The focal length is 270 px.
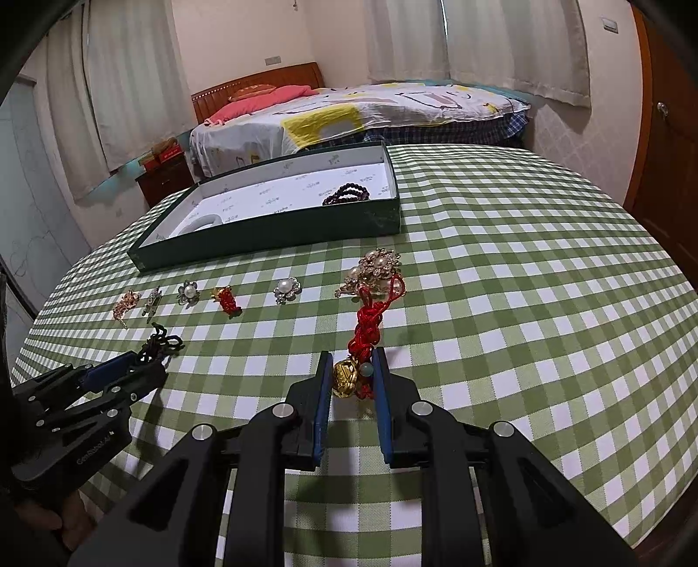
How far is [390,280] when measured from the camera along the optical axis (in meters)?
0.19

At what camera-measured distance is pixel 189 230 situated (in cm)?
30.9

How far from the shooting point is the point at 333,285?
0.20 meters

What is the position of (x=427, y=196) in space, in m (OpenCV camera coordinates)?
(0.083, -0.106, 0.277)

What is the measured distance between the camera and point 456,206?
0.830 feet

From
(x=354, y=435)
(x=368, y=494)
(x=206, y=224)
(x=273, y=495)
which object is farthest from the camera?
(x=206, y=224)

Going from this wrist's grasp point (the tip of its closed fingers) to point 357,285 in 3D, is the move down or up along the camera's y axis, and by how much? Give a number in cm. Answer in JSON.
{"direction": "up", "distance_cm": 4.1}

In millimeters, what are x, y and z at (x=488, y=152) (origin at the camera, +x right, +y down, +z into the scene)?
(261, -268, 417)

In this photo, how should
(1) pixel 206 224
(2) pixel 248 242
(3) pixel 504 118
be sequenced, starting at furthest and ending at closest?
1. (3) pixel 504 118
2. (1) pixel 206 224
3. (2) pixel 248 242

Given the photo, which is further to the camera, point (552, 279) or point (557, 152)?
point (557, 152)

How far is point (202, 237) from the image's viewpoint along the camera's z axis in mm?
232

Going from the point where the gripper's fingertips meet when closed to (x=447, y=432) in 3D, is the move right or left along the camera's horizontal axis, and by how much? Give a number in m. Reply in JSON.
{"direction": "right", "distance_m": 0.027}

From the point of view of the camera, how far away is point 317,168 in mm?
382

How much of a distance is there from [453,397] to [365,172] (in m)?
0.32

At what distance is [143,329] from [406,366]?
0.766ft

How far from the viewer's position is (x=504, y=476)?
4.8 cm

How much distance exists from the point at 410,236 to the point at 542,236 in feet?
0.43

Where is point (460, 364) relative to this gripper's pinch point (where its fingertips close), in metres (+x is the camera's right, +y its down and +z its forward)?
(0.058, 0.003, 0.007)

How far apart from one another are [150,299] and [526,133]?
6.031 feet

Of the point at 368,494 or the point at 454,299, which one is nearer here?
the point at 368,494

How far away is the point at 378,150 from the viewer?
0.36 m

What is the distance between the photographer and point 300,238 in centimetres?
23.6

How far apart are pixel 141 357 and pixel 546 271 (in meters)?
0.32

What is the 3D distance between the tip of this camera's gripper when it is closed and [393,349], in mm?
31

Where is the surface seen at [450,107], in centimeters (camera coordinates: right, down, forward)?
(37.8, -71.6, 80.3)

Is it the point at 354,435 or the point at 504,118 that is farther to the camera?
the point at 504,118

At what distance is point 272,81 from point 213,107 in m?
0.66
